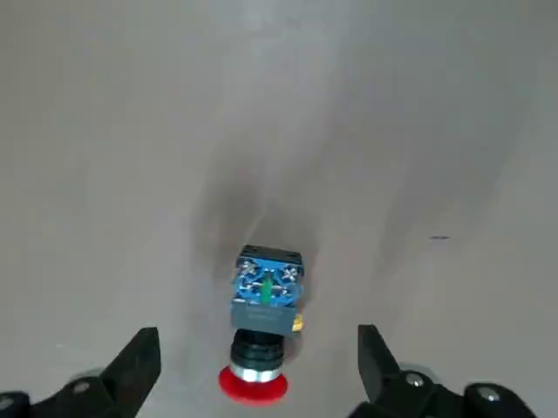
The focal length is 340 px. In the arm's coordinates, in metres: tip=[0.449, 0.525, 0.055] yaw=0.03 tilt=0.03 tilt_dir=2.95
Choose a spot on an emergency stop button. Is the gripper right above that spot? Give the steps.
Emergency stop button: pixel (260, 326)
Going straight down, the gripper lands at: (264, 313)
Error right in the picture ≈ -0.002 m
Error up in the picture ≈ -0.008 m
Picture right, in the arm's axes = (cos(yaw), sin(yaw)) = (cos(0.03), sin(0.03)) = (1.000, 0.030)
Picture up, in the arm's axes = (-sin(yaw), cos(yaw)) = (-0.030, 1.000)
Move = error right × picture right + error up × picture up = -0.002 × (1.000, 0.030) + (-0.008) × (-0.030, 1.000) = (-0.002, -0.008) m
Target = tip + move = (0.449, 0.525) + (-0.002, -0.008) = (0.447, 0.517) m
Distance to move = √((-0.002)² + (-0.008)²) = 0.008 m
Lined up (within 0.02 m)? 0.008 < 0.02, so yes
